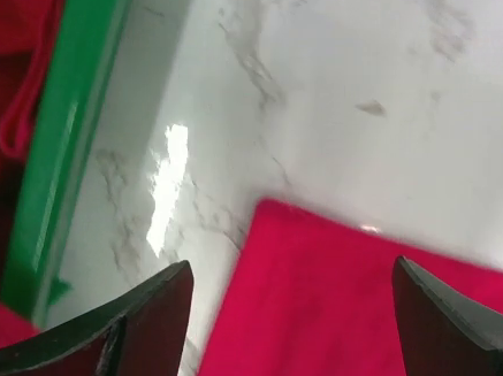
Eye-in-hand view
Prompt: Does the rigid green plastic basket seen at [71, 156] lie on the left-hand or right-hand side of the gripper?
Response: left

Prompt: Along the approach direction, how far must the gripper still advance to reach the rigid green plastic basket seen at [71, 156] (millimeters)?
Response: 13 mm

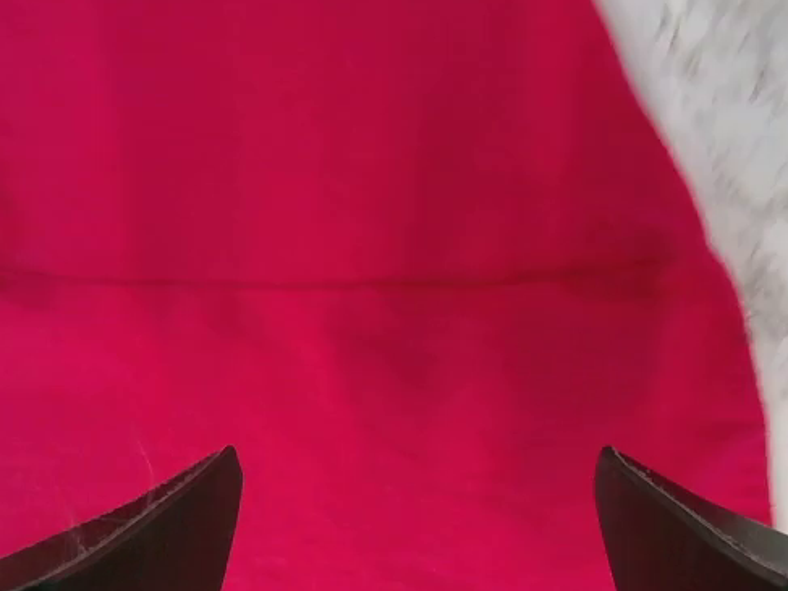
Prompt: Does the sleeve seen at [363, 136] lie on the left-hand or right-hand side of the gripper?
Response: left

Prompt: Along the approach direction, how far must the gripper still advance to reach the sleeve seen at [363, 136] (millimeters)?
Response: 81 mm

